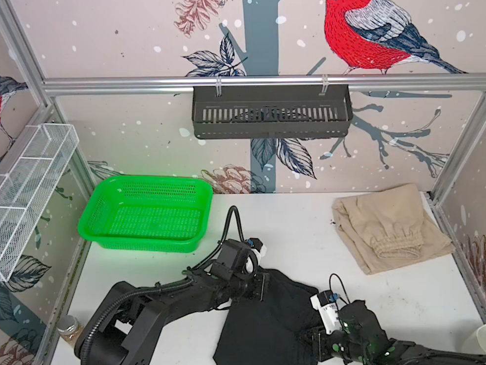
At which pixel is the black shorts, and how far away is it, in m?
(269, 342), 0.879 m
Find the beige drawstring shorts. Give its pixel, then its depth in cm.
(384, 228), 107.7 cm
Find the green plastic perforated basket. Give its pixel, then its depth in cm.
(140, 213), 119.0 cm
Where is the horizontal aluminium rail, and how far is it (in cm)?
(394, 83), 92.2 cm
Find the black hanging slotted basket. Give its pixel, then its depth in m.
(239, 111), 1.074 m
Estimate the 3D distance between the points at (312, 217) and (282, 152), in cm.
23.0
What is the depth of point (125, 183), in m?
1.169
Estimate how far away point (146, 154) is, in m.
1.137
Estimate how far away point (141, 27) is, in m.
0.864
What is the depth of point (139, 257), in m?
1.073
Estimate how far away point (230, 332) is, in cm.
90.4
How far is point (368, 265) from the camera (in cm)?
102.9
